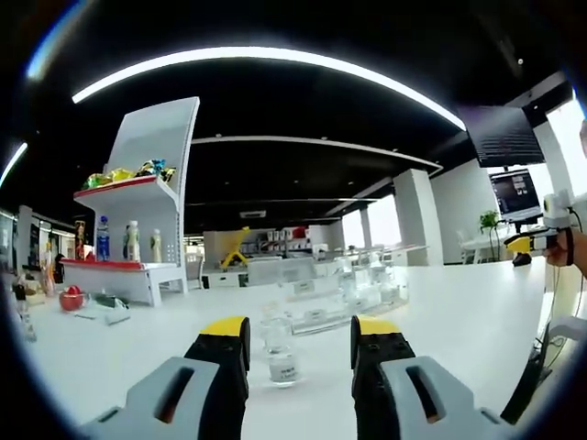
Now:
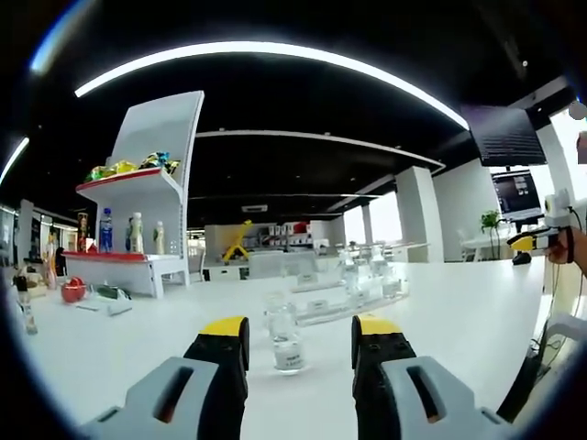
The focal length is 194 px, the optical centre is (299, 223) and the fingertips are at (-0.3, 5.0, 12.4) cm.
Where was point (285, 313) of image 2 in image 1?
[279, 326]
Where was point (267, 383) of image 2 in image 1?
[262, 394]
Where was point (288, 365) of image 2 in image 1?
[283, 377]
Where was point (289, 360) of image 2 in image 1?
[283, 373]
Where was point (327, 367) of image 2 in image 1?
[323, 377]
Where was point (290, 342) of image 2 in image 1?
[284, 354]
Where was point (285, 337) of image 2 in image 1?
[279, 350]
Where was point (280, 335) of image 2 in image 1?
[274, 348]
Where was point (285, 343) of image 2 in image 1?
[280, 355]
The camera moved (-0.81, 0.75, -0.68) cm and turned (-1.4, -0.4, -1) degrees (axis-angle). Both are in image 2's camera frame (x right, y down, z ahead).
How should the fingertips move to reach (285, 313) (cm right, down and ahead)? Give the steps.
Match in image 1: (279, 326)
Lens distortion: small
Without the rotation = (279, 326) rotated by (1.4, 0.4, 1) degrees = (279, 320)
Disparity in y = 320 − 313 = 7 px, too small to triangulate
Depth by eye ≈ 22.2 cm
Right of the camera ≈ -1.7 cm
Down from the camera ≈ 11.2 cm
From the fingertips = (right, down, depth) − fingertips = (-1.7, 11.2, 22.2) − (-0.3, 5.0, 12.4) = (-1.4, 6.2, 9.8) cm
Would the fingertips close on that exact spot? no
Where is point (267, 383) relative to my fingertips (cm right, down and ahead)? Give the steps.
Match in image 1: (262, 394)
Lens distortion: too large to triangulate
Depth by eye ≈ 17.5 cm
Right of the camera ≈ -4.0 cm
Down from the camera ≈ 19.7 cm
From the fingertips = (right, down, depth) − fingertips = (-4.0, 19.7, 17.5) − (-0.3, 5.0, 12.4) = (-3.7, 14.7, 5.1) cm
Would the fingertips close on that exact spot? no
